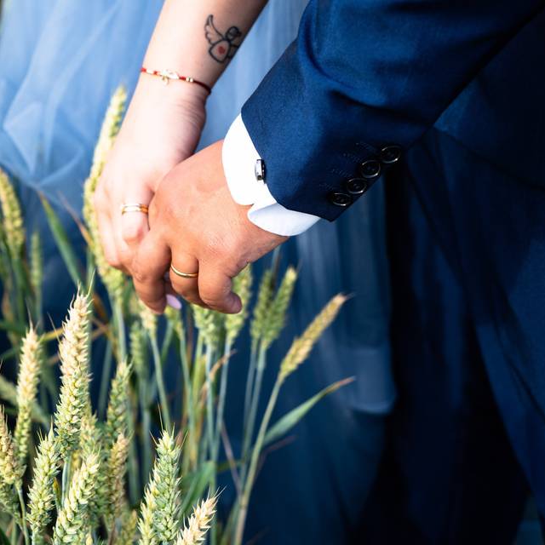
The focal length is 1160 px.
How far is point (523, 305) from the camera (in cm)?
79.5
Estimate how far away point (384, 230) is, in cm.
103.6
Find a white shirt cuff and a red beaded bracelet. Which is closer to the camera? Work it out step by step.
White shirt cuff: at (256, 188), depth ~ 72.1 cm
Red beaded bracelet: at (173, 76), depth ~ 83.3 cm
Compare the depths: 72.1 < 83.3
Closer: white shirt cuff
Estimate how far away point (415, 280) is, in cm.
105.4
